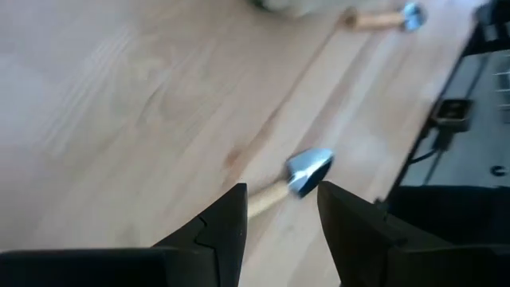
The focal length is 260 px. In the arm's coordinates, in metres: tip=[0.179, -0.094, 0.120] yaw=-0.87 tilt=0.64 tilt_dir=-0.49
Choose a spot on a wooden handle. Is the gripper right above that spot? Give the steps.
Wooden handle: pixel (268, 196)
Spot straight below the gripper: (184, 154)
Error right in the picture ≈ 0.074 m
Error up in the picture ≈ -0.046 m
Picture right, in the arm's axes = (cos(yaw), sin(yaw)) = (cos(-0.87), sin(-0.87)) = (0.645, -0.764)
Picture up, in the arm's axes = (-sin(yaw), cos(yaw)) = (0.764, 0.645)
Move = error right × picture right + error up × picture up = 0.074 × (0.645, -0.764) + (-0.046) × (0.764, 0.645) = (0.013, -0.086) m
New position = tip + move = (0.179, -0.094) + (0.013, -0.086) = (0.192, -0.180) m
Distance to move = √(0.013² + (-0.086)²) = 0.087 m
Lined up (within 0.02 m)? 0.087 ≥ 0.02, so no
